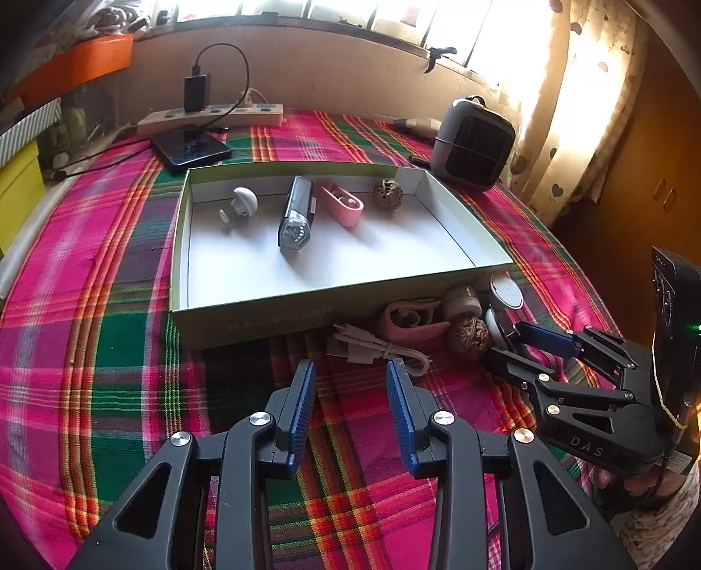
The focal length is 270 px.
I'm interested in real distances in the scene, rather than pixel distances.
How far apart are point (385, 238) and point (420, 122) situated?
42.2 cm

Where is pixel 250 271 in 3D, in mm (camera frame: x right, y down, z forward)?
(-65, -18, 167)

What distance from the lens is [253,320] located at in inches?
4.81

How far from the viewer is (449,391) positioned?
15.0 cm

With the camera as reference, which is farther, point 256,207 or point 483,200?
point 483,200

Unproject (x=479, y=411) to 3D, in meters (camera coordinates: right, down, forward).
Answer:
(0.080, 0.070, 0.144)

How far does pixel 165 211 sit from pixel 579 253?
1.20 m

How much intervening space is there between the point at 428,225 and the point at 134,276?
10.24 inches

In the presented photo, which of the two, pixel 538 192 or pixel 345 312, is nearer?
pixel 345 312

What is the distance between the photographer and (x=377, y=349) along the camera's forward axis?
148 mm

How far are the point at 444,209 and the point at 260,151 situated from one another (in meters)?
0.23

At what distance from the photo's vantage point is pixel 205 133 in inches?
11.07

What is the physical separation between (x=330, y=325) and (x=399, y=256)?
0.292 feet

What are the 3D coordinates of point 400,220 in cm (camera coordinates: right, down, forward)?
(4.8, -7.5, 24.8)

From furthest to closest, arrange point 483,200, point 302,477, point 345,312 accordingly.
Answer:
1. point 483,200
2. point 345,312
3. point 302,477

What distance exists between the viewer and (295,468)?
67 millimetres

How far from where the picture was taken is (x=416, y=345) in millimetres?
165

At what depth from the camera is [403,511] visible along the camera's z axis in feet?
0.33

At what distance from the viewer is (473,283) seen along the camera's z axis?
0.18 m

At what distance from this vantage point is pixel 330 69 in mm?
420

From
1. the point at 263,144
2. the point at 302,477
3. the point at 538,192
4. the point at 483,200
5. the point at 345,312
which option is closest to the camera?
the point at 302,477

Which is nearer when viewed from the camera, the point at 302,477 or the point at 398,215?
the point at 302,477

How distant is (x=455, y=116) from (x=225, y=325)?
36.1 centimetres
